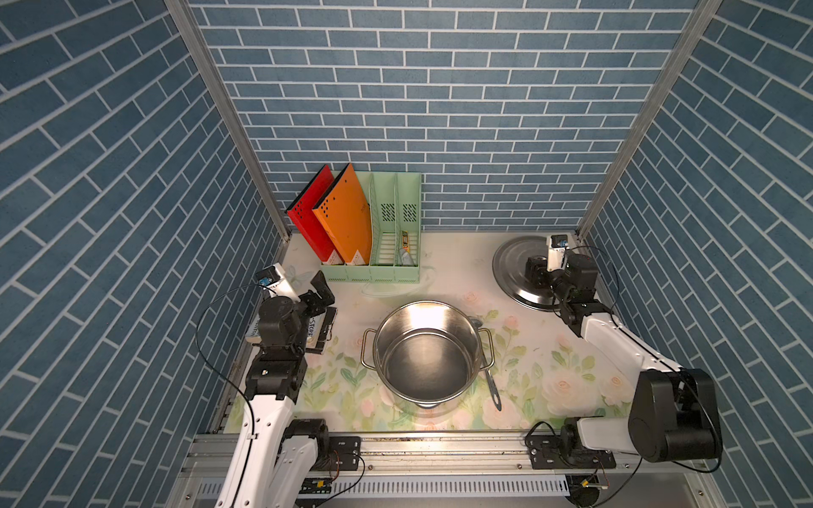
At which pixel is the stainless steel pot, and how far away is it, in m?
(427, 354), 0.926 m
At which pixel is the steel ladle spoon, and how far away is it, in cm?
(495, 394), 84.0 cm
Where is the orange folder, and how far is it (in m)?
(342, 213), 0.917 m
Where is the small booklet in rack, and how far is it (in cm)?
(407, 259), 111.9 cm
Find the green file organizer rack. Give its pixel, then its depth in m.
(389, 197), 1.066 m
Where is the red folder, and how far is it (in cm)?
(301, 213), 88.7 cm
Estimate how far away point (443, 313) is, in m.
0.762
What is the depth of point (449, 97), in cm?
87.0
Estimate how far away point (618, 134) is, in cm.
96.4
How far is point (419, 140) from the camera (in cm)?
96.9
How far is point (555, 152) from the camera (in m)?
1.003
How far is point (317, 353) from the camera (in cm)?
90.3
